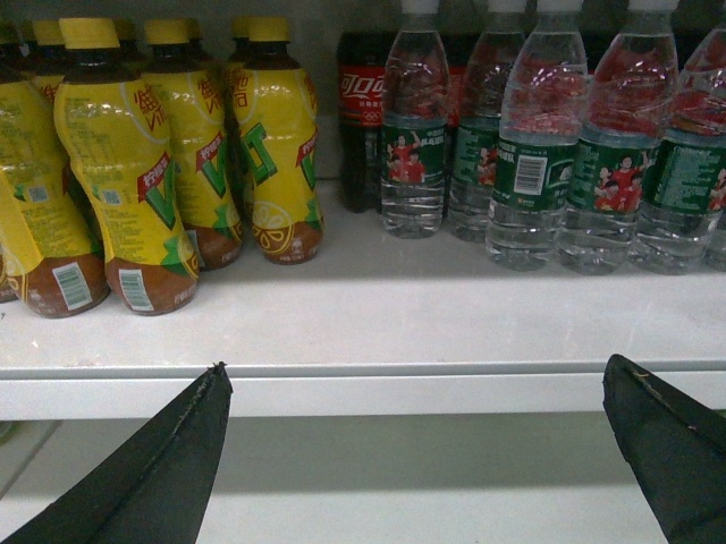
Question: The dark cola bottle @ 369,34 — how much sideways and how much up or down to line up (m)? Return JSON. Use signs: + is left and down.
Answer: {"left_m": 0.01, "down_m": -0.06}

Question: In the direction the gripper is pointing, how far off is the dark cola bottle @ 369,34 (m)? Return JSON.
Answer: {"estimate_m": 0.43}

